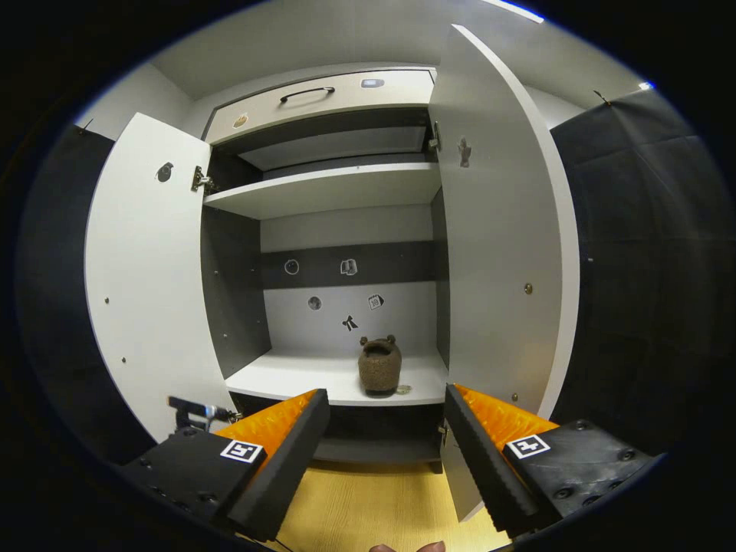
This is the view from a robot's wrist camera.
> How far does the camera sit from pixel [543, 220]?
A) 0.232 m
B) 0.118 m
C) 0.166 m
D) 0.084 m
B) 0.118 m
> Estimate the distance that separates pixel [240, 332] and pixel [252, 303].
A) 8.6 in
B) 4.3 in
B) 4.3 in
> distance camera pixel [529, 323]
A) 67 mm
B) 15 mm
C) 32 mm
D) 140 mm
D) 140 mm
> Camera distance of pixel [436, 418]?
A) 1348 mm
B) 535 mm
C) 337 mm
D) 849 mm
B) 535 mm
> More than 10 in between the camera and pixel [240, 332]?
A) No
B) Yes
B) Yes
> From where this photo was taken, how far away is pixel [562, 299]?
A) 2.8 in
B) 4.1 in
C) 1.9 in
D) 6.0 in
B) 4.1 in
